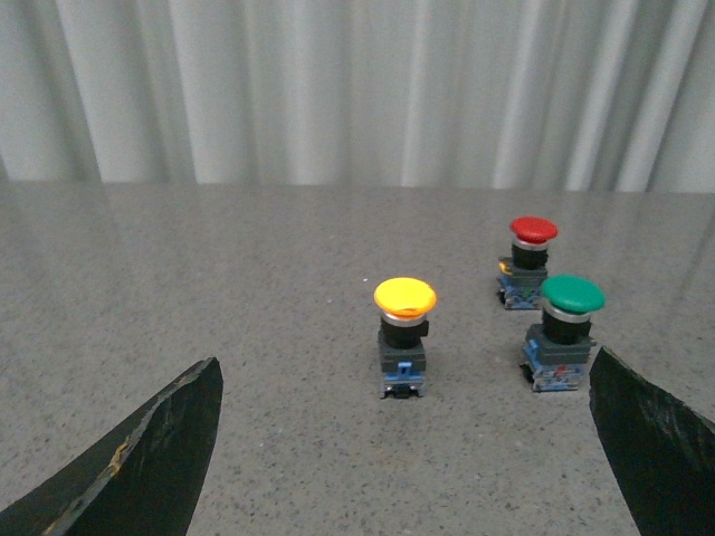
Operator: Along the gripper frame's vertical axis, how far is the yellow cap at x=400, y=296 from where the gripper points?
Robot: down by 0.081 meters
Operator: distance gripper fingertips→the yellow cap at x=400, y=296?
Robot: 0.172 meters
